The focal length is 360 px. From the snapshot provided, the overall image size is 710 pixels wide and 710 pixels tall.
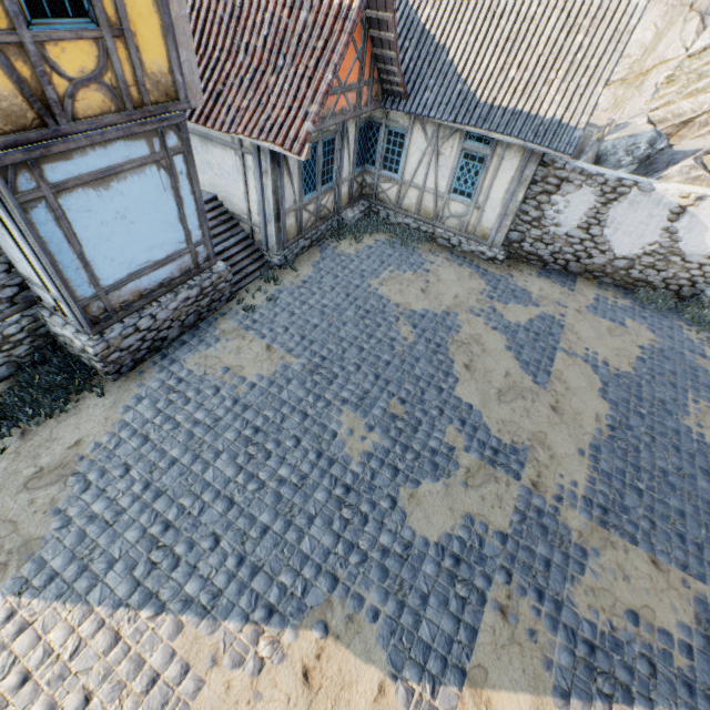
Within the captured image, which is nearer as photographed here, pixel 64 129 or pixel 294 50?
pixel 64 129

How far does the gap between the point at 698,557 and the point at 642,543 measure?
2.93 feet

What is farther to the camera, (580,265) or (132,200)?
(580,265)

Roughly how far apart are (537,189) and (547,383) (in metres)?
5.65

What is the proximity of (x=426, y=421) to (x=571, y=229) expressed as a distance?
7.81 meters

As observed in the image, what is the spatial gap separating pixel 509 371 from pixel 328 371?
4218 mm

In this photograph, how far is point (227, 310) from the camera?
8695 mm

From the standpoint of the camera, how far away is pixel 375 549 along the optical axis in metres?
5.48

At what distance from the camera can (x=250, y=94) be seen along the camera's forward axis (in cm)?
743

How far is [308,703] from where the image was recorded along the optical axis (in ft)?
14.0

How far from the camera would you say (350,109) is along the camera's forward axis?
8836 mm

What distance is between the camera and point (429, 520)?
19.2ft

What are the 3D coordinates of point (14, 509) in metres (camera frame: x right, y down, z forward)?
(-5.12, 2.33, 5.34)

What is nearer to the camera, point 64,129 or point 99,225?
point 64,129

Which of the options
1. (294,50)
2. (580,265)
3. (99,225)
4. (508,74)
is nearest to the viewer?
(99,225)

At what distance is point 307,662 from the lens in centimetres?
453

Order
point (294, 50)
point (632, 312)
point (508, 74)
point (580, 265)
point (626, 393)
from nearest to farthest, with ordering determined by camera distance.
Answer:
1. point (294, 50)
2. point (626, 393)
3. point (508, 74)
4. point (632, 312)
5. point (580, 265)

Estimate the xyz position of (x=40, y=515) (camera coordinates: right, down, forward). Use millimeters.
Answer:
(-4720, 2406, 5328)

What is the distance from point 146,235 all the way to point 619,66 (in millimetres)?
34635

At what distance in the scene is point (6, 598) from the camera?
4.65 m

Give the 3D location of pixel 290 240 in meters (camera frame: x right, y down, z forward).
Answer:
(-1.84, -3.25, 10.06)

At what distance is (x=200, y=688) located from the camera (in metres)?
4.27

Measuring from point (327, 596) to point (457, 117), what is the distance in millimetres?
11003
